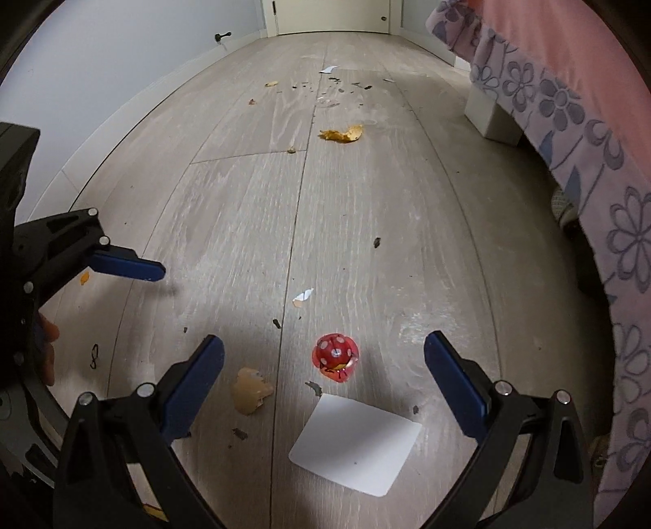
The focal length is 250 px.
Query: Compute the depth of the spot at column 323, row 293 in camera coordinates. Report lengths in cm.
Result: Roughly 19.0 centimetres from the viewpoint.
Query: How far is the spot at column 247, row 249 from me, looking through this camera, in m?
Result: Approximately 0.215 metres.
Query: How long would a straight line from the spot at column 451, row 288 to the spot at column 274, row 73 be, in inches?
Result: They're about 26.1 inches apart.
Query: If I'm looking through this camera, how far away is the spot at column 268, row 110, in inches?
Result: I'd say 14.2 inches.
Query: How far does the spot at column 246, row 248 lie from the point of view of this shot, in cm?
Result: Roughly 21.5 centimetres from the viewpoint.
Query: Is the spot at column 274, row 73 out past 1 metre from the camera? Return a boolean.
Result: False
